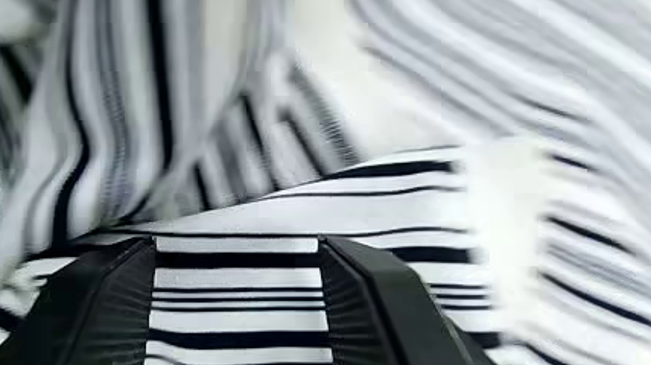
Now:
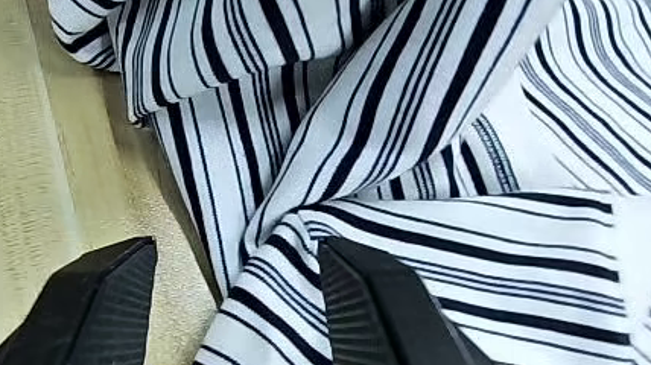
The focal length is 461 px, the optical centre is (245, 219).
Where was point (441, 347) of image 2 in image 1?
on the gripper
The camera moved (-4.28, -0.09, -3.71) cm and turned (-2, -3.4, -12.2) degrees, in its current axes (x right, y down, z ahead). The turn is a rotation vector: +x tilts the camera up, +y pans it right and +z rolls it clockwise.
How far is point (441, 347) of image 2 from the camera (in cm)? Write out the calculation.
Match in image 1: it moves with the camera, so can't triangulate
Estimated depth ≈ 6.1 cm
